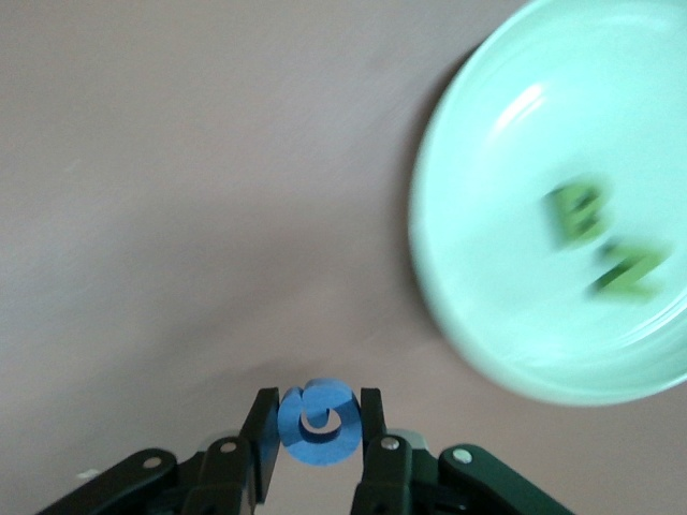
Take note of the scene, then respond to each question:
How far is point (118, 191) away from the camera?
19.3 cm

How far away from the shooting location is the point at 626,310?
21.8 centimetres

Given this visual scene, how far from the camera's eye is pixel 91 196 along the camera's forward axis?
193mm

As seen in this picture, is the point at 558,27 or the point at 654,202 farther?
the point at 654,202

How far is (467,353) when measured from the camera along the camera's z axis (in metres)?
0.20

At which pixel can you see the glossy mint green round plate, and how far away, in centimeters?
(506, 215), 20.4 centimeters

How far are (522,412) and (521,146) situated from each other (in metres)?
0.14

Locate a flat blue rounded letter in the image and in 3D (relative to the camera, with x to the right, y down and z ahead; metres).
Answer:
(318,422), at (-0.009, 0.055, 0.141)

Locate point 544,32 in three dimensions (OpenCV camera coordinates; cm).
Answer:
(8.9, -10.1, 18.4)

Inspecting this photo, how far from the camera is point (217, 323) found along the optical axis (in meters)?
0.21

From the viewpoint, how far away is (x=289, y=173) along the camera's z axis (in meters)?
0.20

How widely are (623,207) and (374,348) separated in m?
0.14

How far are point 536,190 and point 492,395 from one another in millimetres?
111

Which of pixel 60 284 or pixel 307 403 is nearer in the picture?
pixel 307 403

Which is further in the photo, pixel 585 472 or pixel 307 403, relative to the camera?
pixel 585 472

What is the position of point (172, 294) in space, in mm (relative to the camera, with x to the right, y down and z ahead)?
(-85, 17, 203)

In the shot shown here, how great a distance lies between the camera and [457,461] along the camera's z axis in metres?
0.10

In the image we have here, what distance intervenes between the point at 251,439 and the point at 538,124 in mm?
184

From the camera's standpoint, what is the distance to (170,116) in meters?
0.19
